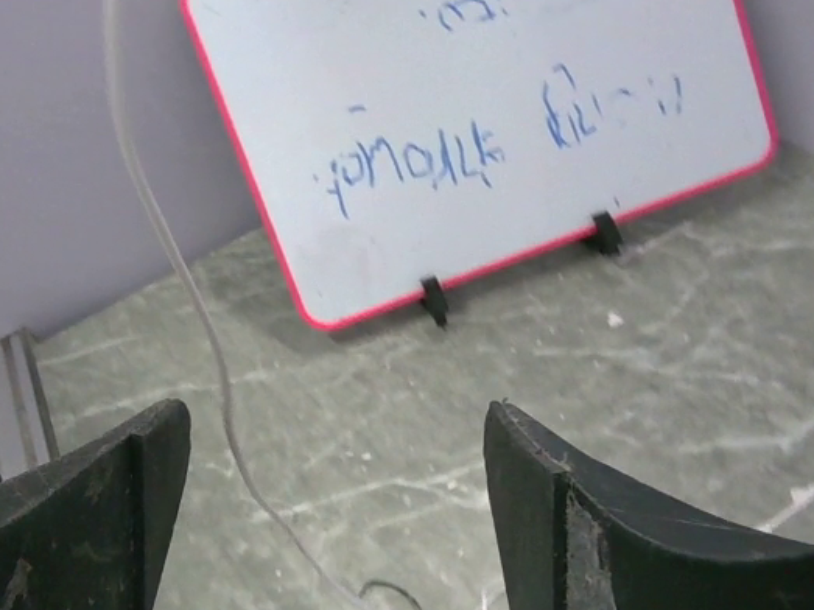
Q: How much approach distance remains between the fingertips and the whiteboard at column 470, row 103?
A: about 406 mm
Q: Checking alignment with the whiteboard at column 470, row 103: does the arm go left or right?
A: right
